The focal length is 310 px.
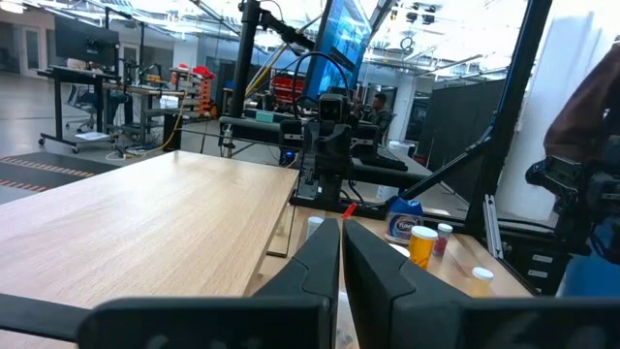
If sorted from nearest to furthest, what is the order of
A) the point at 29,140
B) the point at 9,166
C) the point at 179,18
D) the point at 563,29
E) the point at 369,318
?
the point at 369,318, the point at 9,166, the point at 29,140, the point at 563,29, the point at 179,18

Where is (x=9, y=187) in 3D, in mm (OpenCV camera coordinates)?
(-1913, 65, 1957)

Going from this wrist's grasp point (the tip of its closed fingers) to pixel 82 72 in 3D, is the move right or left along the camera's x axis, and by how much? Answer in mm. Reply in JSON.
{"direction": "left", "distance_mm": 2327}

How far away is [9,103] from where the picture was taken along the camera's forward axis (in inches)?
137.96

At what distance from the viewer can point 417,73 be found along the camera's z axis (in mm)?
4158

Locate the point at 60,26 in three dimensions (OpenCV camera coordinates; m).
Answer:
(-2.457, -1.467, 3.023)

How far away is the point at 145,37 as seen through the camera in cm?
379.2

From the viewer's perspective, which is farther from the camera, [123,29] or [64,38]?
[123,29]

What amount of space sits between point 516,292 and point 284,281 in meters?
0.467

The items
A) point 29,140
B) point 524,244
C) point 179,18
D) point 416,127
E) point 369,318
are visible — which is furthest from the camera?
point 416,127

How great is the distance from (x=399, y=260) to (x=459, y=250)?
51.0cm

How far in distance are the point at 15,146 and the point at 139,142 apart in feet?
3.005

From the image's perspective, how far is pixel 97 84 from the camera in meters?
3.216

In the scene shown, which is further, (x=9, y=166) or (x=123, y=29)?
(x=123, y=29)

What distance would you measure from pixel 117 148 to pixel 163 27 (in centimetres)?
175.8

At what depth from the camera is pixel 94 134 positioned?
9.833 ft

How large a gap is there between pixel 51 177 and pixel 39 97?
2.375 metres

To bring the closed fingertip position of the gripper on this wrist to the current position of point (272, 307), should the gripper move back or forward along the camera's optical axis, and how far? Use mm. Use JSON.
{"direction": "back", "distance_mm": 75}

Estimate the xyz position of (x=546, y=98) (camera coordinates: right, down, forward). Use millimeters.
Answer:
(2364, -796, 3132)

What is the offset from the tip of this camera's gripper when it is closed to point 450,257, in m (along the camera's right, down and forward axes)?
(0.207, 0.107, 0.382)

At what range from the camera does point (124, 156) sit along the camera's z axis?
2.740 metres

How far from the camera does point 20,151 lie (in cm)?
246.0

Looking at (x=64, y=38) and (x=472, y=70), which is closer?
(x=64, y=38)

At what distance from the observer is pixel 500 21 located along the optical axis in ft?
12.446

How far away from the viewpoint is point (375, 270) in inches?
2.69

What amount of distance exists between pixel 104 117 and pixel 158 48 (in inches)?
44.09

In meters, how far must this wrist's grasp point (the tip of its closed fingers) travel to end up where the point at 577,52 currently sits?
3.915
